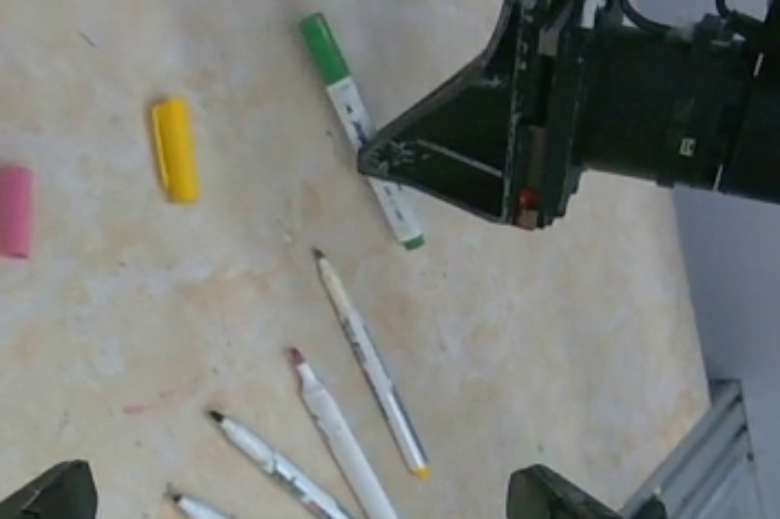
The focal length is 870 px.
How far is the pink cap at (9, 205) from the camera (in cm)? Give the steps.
Physical size ~ 3.1 cm
Edges: (9, 166), (9, 257)
Size in the image = 257 - 166 = 91 px
Depth = focal length * physical size / size in the image = 870 * 3.1 / 91 = 29.6 cm
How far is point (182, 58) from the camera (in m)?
0.357
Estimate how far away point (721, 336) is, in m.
0.789
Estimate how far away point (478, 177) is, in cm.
38.0
